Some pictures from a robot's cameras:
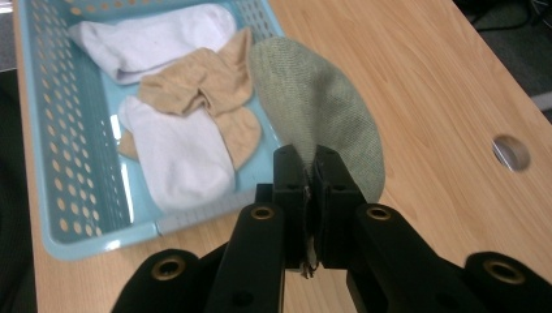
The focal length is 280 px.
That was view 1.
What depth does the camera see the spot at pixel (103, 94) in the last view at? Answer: 30 centimetres
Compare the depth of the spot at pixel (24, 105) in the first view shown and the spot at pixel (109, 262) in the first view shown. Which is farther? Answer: the spot at pixel (24, 105) in the first view shown
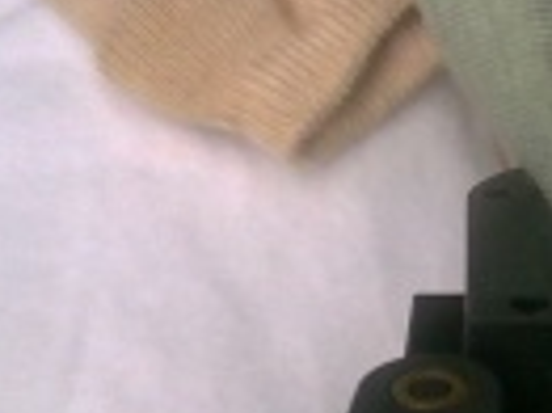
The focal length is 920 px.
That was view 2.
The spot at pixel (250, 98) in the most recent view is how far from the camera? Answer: 12 centimetres
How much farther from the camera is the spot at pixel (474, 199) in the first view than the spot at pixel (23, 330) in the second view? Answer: 19 centimetres
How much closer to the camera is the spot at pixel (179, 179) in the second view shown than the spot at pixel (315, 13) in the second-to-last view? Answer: 27 centimetres
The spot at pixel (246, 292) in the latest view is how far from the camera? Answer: 12 centimetres
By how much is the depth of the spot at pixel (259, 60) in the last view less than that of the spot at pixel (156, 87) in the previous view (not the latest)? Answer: 18 centimetres
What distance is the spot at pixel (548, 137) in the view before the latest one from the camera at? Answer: 37 centimetres
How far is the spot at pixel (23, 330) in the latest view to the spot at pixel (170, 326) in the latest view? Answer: 2 centimetres
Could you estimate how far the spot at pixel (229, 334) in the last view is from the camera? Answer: 12 centimetres
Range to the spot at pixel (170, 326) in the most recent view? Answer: 12 centimetres
